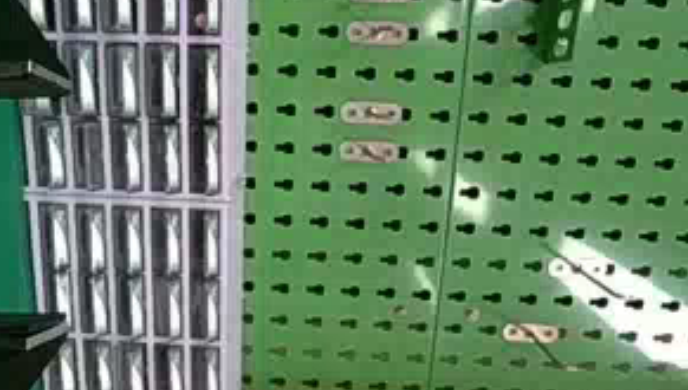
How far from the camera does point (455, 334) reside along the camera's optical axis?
0.822m

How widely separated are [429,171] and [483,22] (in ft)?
0.708

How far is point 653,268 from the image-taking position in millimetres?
818

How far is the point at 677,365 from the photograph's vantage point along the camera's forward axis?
2.807 feet

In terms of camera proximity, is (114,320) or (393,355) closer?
(114,320)

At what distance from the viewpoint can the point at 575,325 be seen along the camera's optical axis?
2.728 ft

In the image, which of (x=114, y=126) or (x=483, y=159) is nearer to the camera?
(x=114, y=126)

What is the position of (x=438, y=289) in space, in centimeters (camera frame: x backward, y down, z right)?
(-80.4, 14.6, 14.3)

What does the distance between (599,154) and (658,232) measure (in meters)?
0.155

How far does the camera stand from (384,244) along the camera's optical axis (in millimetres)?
783

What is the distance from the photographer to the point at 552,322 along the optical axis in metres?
0.828

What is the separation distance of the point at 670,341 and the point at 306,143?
651 millimetres

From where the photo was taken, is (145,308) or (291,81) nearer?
(145,308)

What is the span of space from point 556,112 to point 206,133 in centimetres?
49.4

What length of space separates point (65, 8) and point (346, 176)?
1.380 feet

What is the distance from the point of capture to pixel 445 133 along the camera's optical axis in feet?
2.473

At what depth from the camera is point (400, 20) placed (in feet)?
2.352

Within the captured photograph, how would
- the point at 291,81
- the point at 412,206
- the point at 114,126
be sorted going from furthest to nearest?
the point at 412,206
the point at 291,81
the point at 114,126

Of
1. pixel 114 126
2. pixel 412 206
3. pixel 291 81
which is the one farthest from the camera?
pixel 412 206

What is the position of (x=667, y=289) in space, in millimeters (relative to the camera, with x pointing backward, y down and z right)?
(-827, 145, 489)

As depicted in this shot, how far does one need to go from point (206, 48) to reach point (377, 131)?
0.940 ft

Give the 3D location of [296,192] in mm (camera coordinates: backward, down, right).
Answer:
(-756, -3, -72)

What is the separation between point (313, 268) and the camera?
0.783 meters
